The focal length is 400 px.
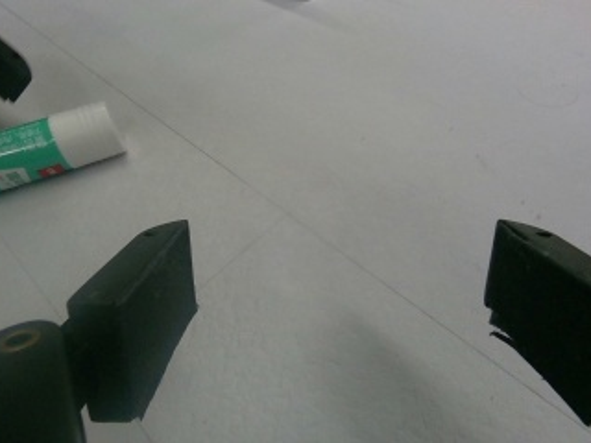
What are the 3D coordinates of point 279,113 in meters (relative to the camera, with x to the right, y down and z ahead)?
(-0.008, -0.059, 0.219)

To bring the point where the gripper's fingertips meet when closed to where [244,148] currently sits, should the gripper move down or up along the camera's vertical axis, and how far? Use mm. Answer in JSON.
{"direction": "up", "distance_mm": 43}

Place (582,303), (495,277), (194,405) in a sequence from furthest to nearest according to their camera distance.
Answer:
(194,405)
(495,277)
(582,303)

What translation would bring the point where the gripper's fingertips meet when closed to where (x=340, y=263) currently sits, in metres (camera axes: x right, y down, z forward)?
(0.007, 0.010, 0.048)

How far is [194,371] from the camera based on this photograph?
0.450 feet

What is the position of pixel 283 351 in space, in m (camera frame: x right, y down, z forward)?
(-0.004, 0.045, 0.140)

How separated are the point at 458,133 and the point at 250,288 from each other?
0.132 meters

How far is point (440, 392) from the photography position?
12.9 centimetres

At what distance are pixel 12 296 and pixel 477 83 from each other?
251 millimetres

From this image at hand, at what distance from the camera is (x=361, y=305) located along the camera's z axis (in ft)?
0.488

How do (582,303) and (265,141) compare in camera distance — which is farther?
(265,141)

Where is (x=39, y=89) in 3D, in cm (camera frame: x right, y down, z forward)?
(-15.4, -8.0, 24.3)

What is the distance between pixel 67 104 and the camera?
23.3 cm

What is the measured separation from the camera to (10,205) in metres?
0.187

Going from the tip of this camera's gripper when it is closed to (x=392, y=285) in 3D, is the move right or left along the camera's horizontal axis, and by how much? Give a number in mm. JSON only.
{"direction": "right", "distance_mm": 26}

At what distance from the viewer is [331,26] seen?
0.896ft

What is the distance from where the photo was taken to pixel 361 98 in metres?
0.224

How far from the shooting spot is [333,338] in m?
0.142

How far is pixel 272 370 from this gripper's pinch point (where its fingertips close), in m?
0.054

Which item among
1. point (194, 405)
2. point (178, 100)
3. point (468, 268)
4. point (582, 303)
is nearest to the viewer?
point (582, 303)

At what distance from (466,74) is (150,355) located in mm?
232

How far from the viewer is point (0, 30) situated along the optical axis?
28.8 cm

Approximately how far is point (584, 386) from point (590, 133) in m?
0.181

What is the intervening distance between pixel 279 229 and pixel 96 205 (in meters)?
0.086

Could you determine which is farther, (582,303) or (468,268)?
(468,268)

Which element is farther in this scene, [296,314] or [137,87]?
[137,87]
